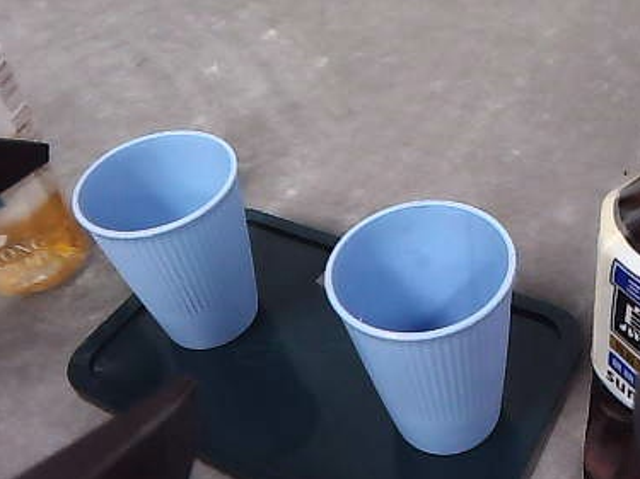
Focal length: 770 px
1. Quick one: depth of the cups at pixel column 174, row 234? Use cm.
38.3 centimetres
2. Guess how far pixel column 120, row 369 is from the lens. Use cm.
46.0 centimetres
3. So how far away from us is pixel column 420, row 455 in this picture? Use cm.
38.0 centimetres
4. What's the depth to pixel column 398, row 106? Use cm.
60.4 centimetres
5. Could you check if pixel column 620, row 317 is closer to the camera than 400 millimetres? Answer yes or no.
yes
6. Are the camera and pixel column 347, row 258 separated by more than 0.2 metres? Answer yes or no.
yes
